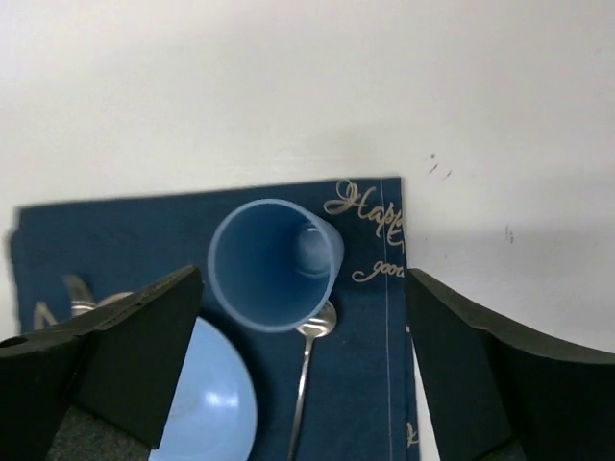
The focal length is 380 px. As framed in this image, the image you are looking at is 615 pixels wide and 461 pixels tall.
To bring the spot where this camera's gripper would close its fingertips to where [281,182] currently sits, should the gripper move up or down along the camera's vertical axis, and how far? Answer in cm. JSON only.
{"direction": "up", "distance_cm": 6.4}

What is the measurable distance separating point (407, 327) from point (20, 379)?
1.063 ft

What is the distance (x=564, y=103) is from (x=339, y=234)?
0.740 ft

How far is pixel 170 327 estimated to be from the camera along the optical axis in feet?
0.391

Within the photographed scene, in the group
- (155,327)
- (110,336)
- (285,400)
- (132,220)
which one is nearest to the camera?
(110,336)

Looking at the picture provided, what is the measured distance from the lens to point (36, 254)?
44.9 centimetres

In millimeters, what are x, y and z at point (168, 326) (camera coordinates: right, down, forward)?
(-46, 31, 118)

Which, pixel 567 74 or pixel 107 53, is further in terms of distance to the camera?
pixel 107 53

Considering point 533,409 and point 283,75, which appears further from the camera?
point 283,75

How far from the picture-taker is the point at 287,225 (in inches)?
13.82

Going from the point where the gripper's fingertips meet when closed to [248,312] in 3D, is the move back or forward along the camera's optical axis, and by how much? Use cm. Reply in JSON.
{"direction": "forward", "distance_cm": 11.2}

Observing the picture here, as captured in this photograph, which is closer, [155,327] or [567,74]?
[155,327]

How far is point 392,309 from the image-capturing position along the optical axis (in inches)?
13.84

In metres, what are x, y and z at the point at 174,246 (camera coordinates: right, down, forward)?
(-0.153, 0.020, 0.406)

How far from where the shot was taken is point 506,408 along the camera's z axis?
0.070 metres

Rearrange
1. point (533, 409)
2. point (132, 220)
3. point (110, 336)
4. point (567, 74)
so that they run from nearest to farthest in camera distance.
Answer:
point (533, 409), point (110, 336), point (567, 74), point (132, 220)

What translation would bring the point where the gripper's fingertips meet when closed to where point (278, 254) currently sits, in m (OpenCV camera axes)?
(-0.029, 0.006, 0.200)

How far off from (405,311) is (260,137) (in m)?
0.222

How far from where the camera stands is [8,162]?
0.467m

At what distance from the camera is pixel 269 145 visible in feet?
1.256

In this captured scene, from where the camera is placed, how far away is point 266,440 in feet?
1.256

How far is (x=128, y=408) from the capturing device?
0.307ft

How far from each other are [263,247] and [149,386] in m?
0.219

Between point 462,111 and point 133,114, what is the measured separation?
1.150 ft

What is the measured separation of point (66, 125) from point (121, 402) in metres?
0.466

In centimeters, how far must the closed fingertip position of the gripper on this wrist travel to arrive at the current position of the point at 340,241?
20.2

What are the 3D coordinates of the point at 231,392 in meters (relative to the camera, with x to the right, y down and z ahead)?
(-0.087, 0.169, 0.385)
